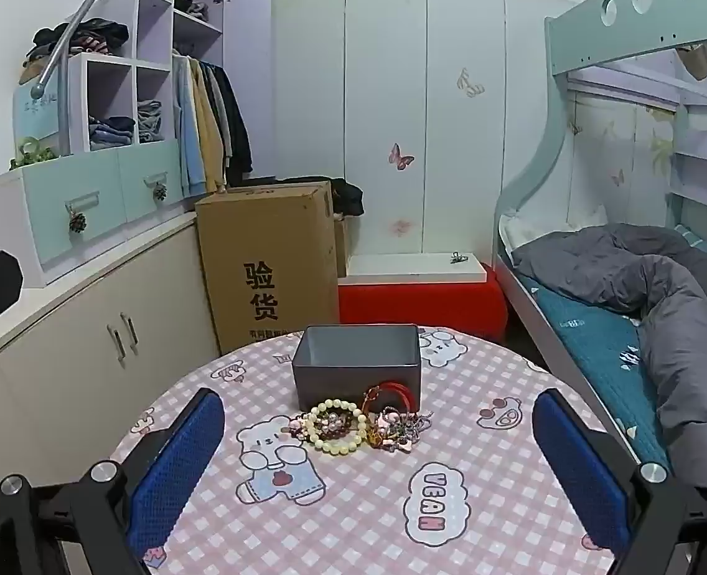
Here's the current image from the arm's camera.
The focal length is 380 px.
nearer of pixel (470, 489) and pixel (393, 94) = pixel (470, 489)
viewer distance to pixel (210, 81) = 54.5 in
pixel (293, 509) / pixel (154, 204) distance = 45.8 in
